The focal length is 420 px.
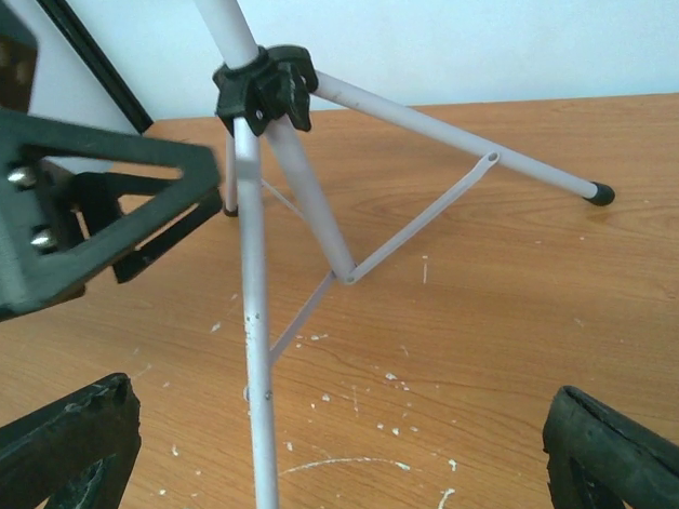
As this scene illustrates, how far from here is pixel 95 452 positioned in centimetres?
8.1

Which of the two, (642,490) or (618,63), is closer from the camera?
(642,490)

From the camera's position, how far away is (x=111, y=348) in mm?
464

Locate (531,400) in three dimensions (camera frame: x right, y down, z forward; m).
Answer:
(0.137, 0.104, 0.301)

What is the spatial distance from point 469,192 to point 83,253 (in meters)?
0.386

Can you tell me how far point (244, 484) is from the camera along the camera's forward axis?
1.066 ft

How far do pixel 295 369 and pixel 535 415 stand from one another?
19.5 cm

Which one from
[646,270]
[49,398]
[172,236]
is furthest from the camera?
[49,398]

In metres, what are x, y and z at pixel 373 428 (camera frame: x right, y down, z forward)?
(0.026, 0.133, 0.323)

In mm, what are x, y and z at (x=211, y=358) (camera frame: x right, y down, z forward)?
(-125, 102, 413)

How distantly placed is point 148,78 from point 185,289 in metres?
0.488

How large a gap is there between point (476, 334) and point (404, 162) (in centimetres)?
24.6

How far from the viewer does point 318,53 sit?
0.588 meters

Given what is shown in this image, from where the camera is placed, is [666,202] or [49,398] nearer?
[666,202]

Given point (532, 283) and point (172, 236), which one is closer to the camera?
point (172, 236)

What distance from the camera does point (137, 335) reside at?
464 millimetres

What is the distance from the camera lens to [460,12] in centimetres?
47.4

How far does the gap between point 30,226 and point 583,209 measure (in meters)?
0.417

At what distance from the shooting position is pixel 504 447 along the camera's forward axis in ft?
0.941

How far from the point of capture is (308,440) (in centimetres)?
33.2

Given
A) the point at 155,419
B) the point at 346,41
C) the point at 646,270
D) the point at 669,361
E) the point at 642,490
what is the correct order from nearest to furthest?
the point at 642,490 < the point at 669,361 < the point at 646,270 < the point at 155,419 < the point at 346,41

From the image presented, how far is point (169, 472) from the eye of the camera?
0.350m

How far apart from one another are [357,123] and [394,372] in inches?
14.92
